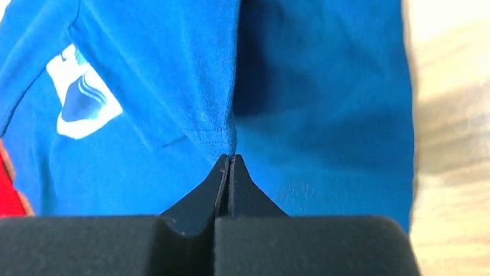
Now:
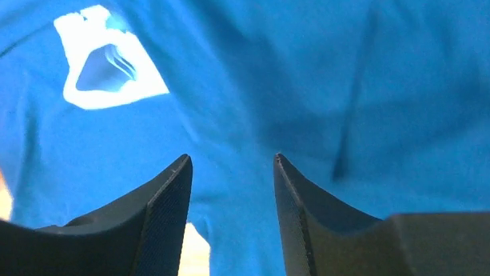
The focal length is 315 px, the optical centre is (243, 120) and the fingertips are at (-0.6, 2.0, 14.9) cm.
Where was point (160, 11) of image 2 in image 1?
[103, 38]
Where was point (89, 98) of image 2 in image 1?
[76, 128]
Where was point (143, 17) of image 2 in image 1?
[94, 46]
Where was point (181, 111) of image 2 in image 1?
[135, 126]
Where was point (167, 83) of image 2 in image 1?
[120, 101]
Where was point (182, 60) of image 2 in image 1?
[125, 77]
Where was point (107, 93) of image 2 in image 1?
[89, 120]
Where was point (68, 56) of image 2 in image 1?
[59, 94]
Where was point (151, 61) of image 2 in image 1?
[105, 83]
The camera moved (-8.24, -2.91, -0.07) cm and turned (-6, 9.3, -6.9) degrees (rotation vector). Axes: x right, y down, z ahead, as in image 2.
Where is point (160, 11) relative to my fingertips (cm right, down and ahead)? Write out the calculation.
Match in image 1: (103, 38)
Lens distortion: small
Without the rotation = (103, 38) rotated by (6, -9.3, 6.9) degrees = (44, -30)
Parallax in x = 44 − 160 = -116 px
Pixels from centre = 44 − 243 = -199 px
Depth = (focal length × move right − pixels from centre × move ahead) / parallax = (315 × (-8.24) − (-199) × (-0.07)) / (-116) = (-2595.6 − 13.93) / (-116) = -2609.53 / (-116) = 22.5 cm
Right of the camera = (x − centre x) × depth / focal length = (160 − 243) × 22.5 / 315 = -5.9 cm
Down from the camera = (y − centre y) × depth / focal length = (11 − 120) × 22.5 / 315 = -7.8 cm
Offset = (right, down, depth) − fingertips = (-5.9, -7.8, 22.5) − (-0.6, 2.0, 14.9) = (-5.3, -9.8, 7.6) cm
Between the fingers? no
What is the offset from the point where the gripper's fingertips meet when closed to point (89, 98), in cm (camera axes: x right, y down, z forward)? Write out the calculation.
Match in image 1: (76, 128)
Lens distortion: small
Without the rotation = (76, 128) rotated by (6, -9.3, 6.9) degrees = (5, 68)
Parallax in x = 5 − 89 = -84 px
Pixels from centre = 5 − 243 = -238 px
Depth = (focal length × move right − pixels from centre × move ahead) / parallax = (315 × (-8.24) − (-238) × (-0.07)) / (-84) = (-2595.6 − 16.66) / (-84) = -2612.26 / (-84) = 31.1 cm
Right of the camera ≈ -15.4 cm
Down from the camera ≈ -2.1 cm
Offset = (right, down, depth) − fingertips = (-15.4, -2.1, 31.1) − (-0.6, 2.0, 14.9) = (-14.8, -4.1, 16.2) cm
Between the fingers? no
